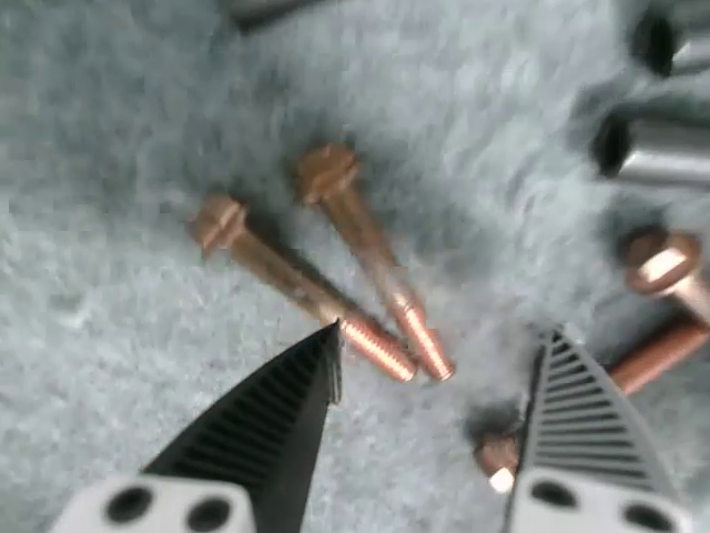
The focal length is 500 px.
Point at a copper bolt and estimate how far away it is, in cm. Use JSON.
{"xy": [220, 222], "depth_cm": 12.4}
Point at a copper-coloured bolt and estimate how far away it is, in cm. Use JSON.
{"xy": [328, 169], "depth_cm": 12.8}
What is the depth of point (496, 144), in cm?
13.1
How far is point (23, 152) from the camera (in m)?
0.132
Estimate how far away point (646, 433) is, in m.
0.086
